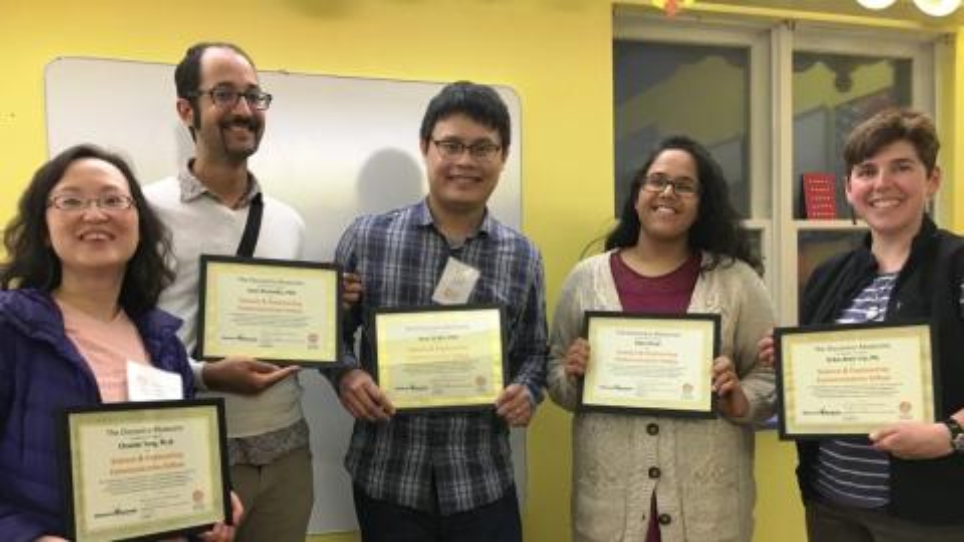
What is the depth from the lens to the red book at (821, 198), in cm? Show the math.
Edges: (818, 171), (818, 219)
Actual size parallel to the image plane ≈ 20.2 cm
Size in the image = 219 − 171 = 48 px
Focal length ≈ 790 px
Depth = focal length × actual size / size in the image = 790 × 20.2 / 48 = 332.5 cm
